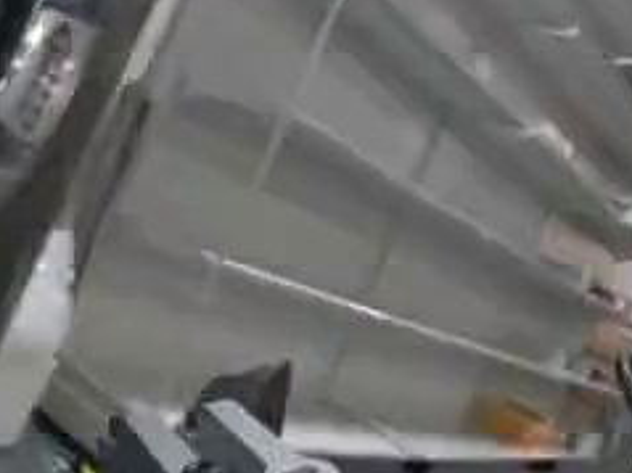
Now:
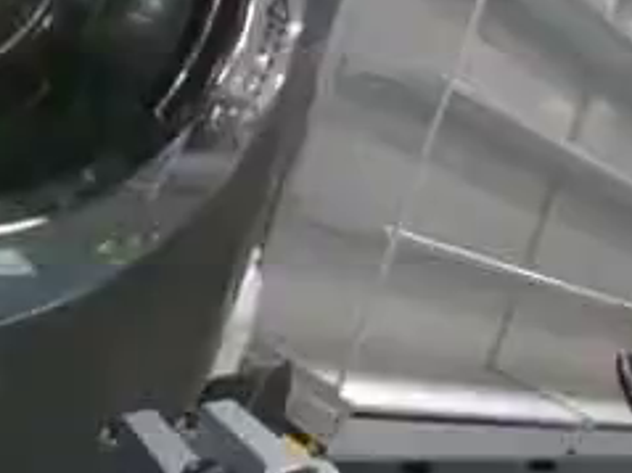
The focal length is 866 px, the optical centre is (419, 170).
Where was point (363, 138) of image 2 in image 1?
[197, 162]
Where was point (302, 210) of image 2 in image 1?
[128, 232]
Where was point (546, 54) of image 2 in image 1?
[395, 90]
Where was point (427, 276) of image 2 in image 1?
[257, 305]
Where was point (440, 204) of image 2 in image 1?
[276, 234]
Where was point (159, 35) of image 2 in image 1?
out of view
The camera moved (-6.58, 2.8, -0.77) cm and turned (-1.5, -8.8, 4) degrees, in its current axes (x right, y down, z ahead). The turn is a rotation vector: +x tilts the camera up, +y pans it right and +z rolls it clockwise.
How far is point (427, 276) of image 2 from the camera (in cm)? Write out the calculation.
Match in image 1: (257, 305)
Lens distortion: small
Corrected for the turn = (257, 305) rotated by (1.5, 8.8, -4) degrees = (401, 286)
Parallax in x = 401 - 427 = -26 px
Pixels from centre = 401 - 419 = -18 px
Depth = (focal length * move right - pixels from centre * move ahead) / parallax = (866 * (-6.58) - (-18) * (-0.77)) / (-26) = (-5698.28 - 13.86) / (-26) = -5712.14 / (-26) = 219.7 cm
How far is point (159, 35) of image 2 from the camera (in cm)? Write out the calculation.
Match in image 1: out of view, so can't triangulate
Depth by eye ≈ 64.8 cm
